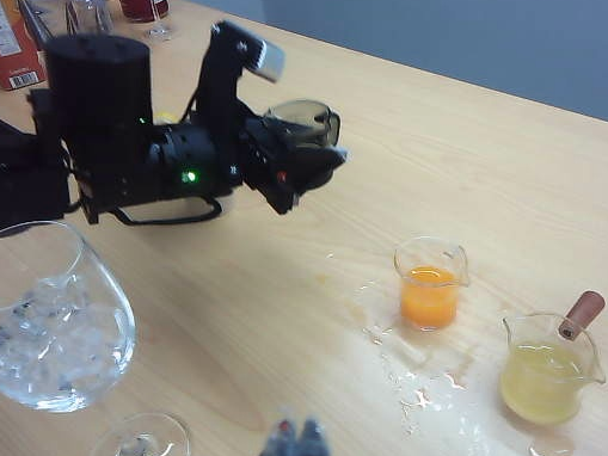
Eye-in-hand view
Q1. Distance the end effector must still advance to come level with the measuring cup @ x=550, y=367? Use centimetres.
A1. Roughly 24 cm

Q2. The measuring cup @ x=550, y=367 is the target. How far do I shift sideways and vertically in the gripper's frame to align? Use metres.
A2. Right by 0.16 m and down by 0.23 m

